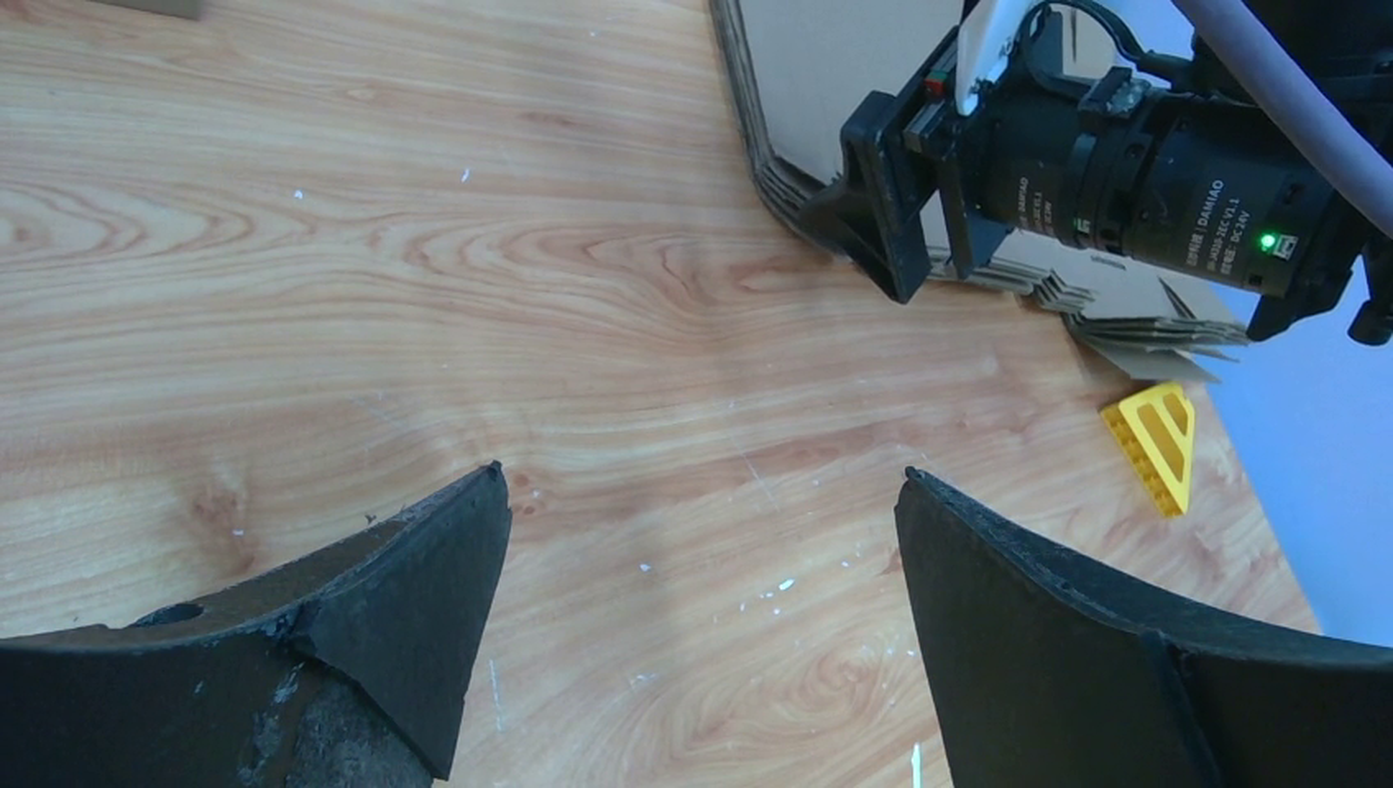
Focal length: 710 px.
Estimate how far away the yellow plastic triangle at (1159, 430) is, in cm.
55.1
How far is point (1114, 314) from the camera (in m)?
0.555
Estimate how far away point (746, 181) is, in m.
0.389
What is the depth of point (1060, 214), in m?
0.250
